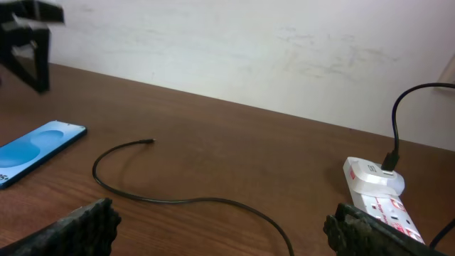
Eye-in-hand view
[request] Along the line the hand is pointing, how far ahead of the fingertips does the white adapter at (377,185) lie?
[reply] 0.190 m
[request] What is the separation between the fingertips and the phone?
[reply] 0.389 m
[request] Tell me if the white adapter at (377,185) is further right than the fingers. Reply YES or NO.
[reply] YES
